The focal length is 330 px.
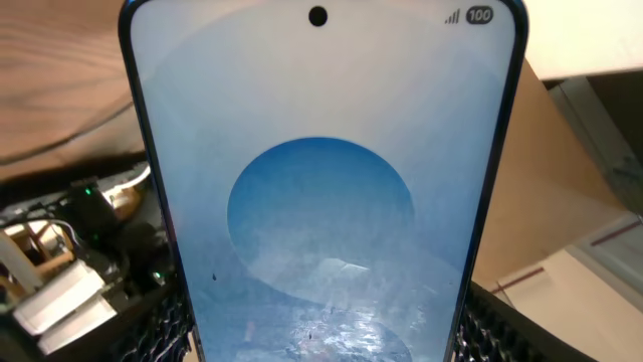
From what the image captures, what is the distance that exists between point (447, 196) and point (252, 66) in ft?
0.16

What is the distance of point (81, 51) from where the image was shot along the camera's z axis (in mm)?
260

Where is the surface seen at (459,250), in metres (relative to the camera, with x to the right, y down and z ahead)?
(0.032, 0.016, 0.077)

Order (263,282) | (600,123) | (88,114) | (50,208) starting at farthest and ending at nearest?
(600,123)
(50,208)
(88,114)
(263,282)

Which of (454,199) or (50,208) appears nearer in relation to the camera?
(454,199)

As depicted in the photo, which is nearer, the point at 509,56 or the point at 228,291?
the point at 509,56

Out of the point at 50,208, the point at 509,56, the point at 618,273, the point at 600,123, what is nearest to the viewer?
the point at 509,56

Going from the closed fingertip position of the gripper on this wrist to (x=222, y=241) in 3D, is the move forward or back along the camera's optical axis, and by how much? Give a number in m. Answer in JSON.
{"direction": "back", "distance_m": 0.017}

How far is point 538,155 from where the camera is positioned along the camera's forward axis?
0.81 metres

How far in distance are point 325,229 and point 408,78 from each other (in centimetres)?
3.8

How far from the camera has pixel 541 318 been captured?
2.41m

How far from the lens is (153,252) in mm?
436

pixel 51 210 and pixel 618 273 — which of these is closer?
pixel 51 210

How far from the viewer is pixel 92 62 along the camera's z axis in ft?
0.92

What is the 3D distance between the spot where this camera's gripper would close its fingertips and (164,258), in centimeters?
40.2

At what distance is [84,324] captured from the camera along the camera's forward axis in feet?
1.50

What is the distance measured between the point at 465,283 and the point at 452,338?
19mm

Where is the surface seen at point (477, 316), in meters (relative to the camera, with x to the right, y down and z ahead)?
(0.037, 0.032, 0.078)

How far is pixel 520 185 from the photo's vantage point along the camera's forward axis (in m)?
0.83

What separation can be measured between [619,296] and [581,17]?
7.784 ft

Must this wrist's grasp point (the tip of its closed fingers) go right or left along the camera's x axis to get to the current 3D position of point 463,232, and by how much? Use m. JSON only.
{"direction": "right", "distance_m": 0.033}

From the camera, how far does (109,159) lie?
50.2 centimetres

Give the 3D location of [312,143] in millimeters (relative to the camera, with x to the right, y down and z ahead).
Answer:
(-2, -8, 68)

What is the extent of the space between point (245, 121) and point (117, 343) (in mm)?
49

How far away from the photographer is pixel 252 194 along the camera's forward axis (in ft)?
0.24

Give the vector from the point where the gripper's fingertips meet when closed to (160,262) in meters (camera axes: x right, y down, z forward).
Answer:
(-0.217, 0.074, 0.336)

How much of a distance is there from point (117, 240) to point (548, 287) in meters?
2.95
